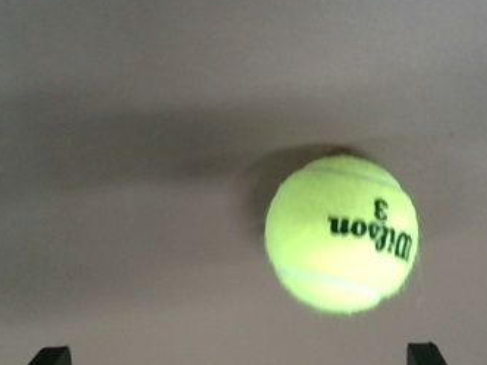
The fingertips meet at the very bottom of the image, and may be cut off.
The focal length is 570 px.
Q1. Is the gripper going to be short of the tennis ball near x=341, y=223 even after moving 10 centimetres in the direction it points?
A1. no

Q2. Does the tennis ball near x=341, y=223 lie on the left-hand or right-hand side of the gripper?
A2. right

